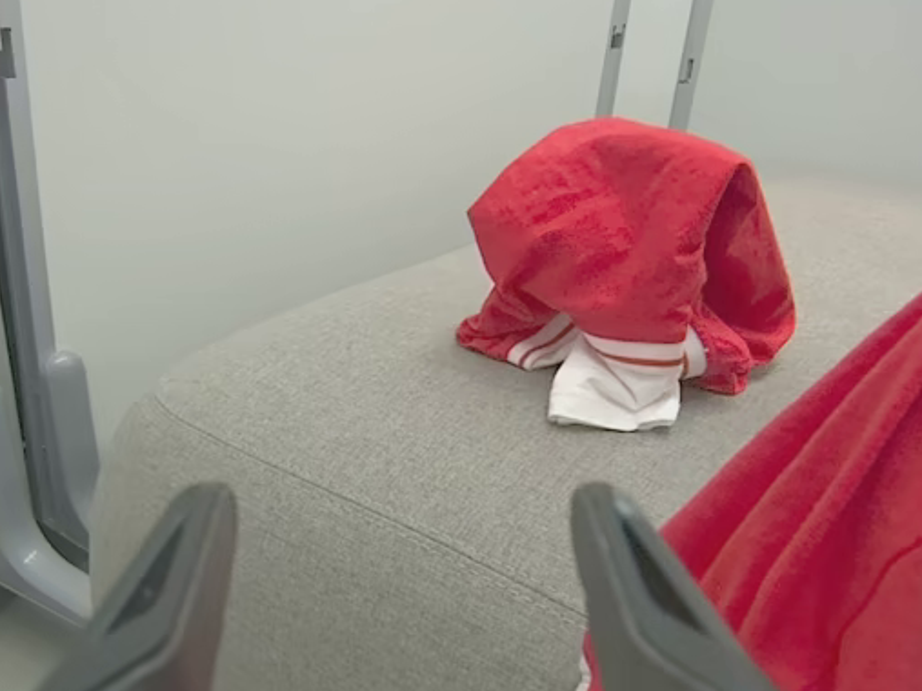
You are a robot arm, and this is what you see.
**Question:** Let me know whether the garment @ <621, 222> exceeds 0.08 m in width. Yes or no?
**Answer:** Yes.

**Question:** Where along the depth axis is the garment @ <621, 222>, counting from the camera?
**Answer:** 43.7 cm.

